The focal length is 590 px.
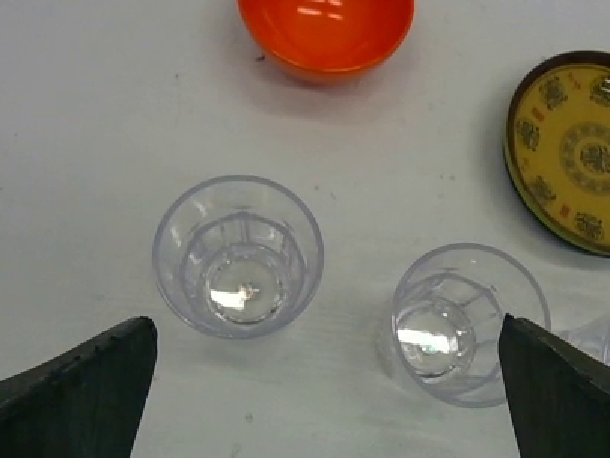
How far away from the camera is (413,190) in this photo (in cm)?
39.8

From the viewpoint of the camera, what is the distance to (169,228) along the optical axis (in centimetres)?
29.8

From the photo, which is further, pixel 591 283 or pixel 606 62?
pixel 606 62

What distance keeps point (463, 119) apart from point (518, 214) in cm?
7.9

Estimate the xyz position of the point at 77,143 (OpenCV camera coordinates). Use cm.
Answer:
(-14.7, -5.5, 39.7)

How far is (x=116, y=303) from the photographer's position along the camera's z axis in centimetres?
36.6

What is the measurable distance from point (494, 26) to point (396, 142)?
0.128 metres

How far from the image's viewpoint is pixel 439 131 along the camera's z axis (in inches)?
16.25

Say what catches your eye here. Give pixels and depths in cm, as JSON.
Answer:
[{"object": "plate", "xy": [606, 155], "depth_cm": 39.8}]

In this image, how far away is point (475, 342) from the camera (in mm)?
367

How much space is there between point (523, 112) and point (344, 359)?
0.207m

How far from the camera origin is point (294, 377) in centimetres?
35.7

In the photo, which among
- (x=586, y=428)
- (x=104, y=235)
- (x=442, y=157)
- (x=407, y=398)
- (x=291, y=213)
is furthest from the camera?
(x=442, y=157)

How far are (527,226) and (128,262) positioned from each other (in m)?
0.264

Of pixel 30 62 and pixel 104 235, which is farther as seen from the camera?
pixel 30 62

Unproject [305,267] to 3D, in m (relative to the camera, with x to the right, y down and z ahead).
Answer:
(0.001, 0.025, 0.373)

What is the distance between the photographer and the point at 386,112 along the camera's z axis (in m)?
0.415

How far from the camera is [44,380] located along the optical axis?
4.14 inches
